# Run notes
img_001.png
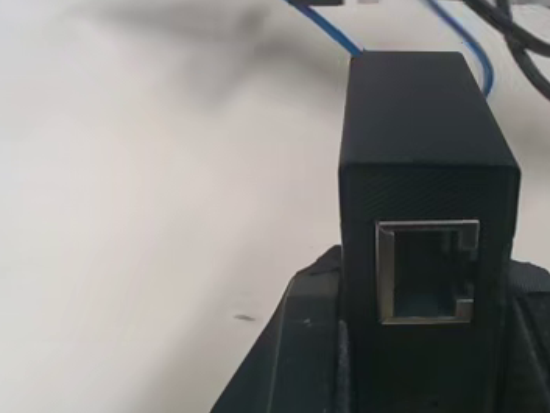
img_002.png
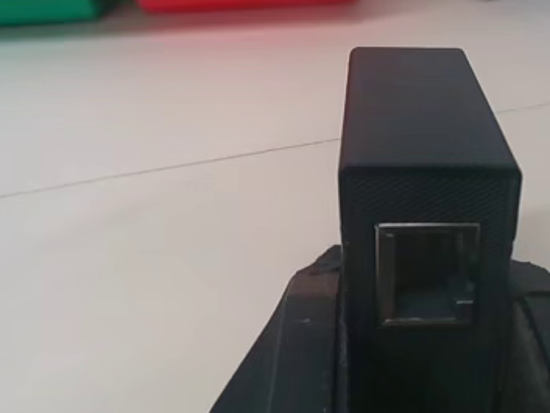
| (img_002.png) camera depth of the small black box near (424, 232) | 0.069 meters |
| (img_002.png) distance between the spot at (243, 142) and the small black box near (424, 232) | 0.137 meters |
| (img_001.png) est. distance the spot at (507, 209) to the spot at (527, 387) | 0.020 meters |
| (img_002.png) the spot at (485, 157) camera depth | 0.067 meters |
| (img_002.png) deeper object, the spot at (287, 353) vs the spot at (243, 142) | the spot at (243, 142) |
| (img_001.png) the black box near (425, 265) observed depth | 0.070 meters |
